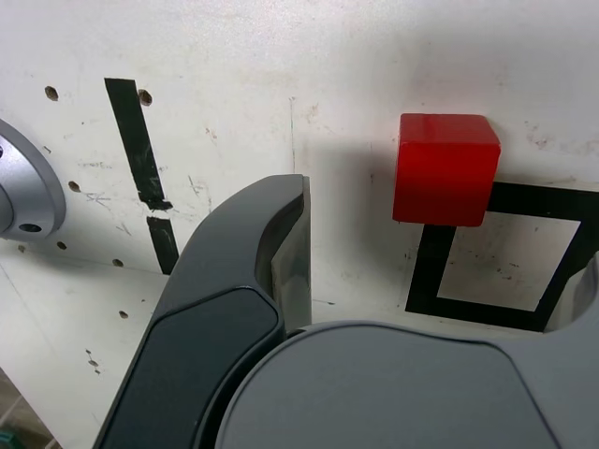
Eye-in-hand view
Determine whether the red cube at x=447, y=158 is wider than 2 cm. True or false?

true

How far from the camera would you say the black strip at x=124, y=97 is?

Approximately 21.0 cm.

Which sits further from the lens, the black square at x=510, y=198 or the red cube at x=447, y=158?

Looks like the black square.

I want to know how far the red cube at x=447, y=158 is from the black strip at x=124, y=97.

Estimated: 17.9 cm.

